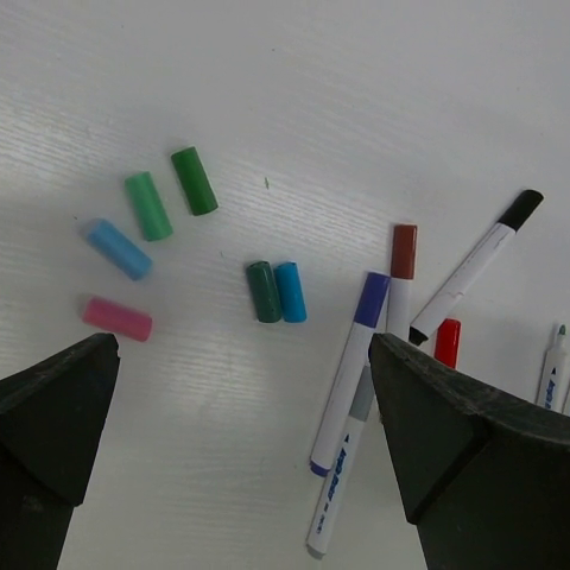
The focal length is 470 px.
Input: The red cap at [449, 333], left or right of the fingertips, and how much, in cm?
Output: 12.1 centimeters to the right.
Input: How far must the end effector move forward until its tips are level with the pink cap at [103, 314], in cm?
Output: 4.4 centimeters.
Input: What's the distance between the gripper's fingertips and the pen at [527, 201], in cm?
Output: 22.7 centimeters.
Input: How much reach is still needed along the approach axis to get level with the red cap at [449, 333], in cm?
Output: 7.7 centimeters.
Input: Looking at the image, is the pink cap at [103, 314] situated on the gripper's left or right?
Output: Left.
